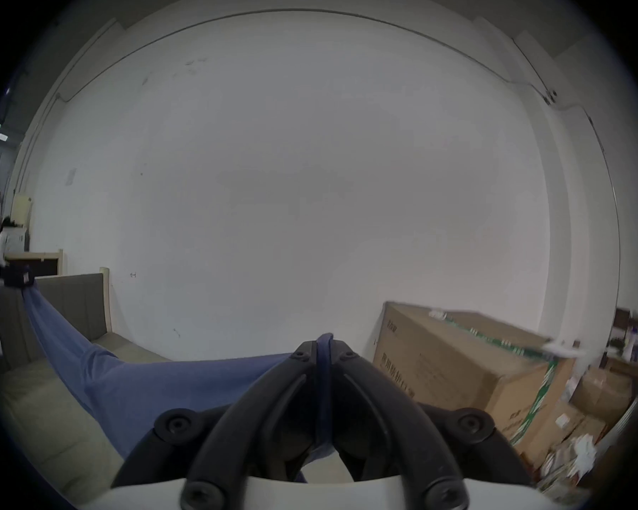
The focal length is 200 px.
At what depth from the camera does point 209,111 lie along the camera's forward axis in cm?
79.6

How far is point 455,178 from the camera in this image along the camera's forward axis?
0.80 meters

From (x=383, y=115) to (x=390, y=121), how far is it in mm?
46

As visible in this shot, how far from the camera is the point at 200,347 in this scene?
778mm

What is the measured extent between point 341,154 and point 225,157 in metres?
0.52

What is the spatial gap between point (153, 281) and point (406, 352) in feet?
3.71

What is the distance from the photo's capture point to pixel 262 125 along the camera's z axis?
80.0cm

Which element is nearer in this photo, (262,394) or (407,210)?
(262,394)

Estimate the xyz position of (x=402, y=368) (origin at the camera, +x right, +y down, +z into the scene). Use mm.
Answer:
(262, 357, 534)

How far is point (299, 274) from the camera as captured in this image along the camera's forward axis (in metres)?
0.80

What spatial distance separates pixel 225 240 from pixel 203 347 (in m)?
0.51

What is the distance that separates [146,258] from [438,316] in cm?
135.0

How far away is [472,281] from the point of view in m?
0.81

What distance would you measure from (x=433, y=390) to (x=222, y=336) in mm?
823

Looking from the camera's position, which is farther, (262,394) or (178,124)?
(178,124)

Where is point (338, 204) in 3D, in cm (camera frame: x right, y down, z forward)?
(7.9, -20.7, 80.0)

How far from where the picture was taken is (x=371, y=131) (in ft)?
2.64

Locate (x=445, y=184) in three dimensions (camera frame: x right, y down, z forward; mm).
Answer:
(596, -339, 802)

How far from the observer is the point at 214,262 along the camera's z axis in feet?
2.59

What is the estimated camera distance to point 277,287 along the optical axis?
0.80 m
